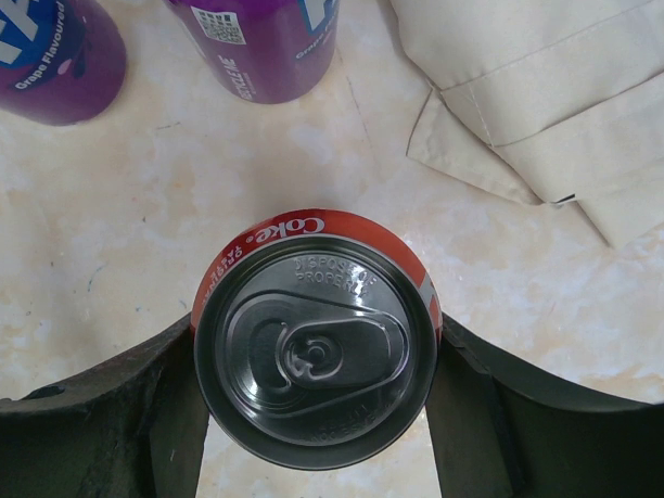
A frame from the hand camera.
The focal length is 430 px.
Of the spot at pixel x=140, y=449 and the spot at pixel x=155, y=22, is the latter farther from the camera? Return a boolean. true
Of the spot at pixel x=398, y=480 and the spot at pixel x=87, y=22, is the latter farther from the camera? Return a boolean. false
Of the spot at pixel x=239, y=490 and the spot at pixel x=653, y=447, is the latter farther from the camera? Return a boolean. false
